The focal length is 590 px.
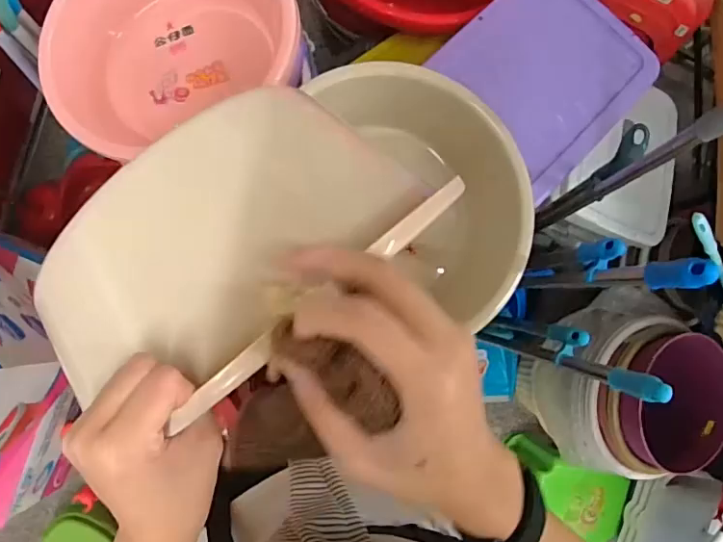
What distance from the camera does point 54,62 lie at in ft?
2.221

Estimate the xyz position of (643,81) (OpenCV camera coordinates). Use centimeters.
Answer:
(46.3, -29.9, 82.8)

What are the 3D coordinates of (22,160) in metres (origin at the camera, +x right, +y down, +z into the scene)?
(-0.818, -0.296, 1.268)

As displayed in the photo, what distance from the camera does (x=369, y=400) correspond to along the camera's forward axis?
0.780 ft

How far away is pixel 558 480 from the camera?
1.184 m

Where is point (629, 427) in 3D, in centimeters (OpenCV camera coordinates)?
(42.4, 21.9, 81.7)

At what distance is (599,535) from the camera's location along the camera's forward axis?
1180 millimetres

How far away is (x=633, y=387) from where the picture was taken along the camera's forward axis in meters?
0.516

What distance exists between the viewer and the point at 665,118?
0.961 meters

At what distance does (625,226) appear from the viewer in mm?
1046

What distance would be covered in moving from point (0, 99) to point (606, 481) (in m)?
1.591

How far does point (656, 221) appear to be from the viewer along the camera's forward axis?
1.037 metres

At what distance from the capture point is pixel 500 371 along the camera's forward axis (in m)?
1.384
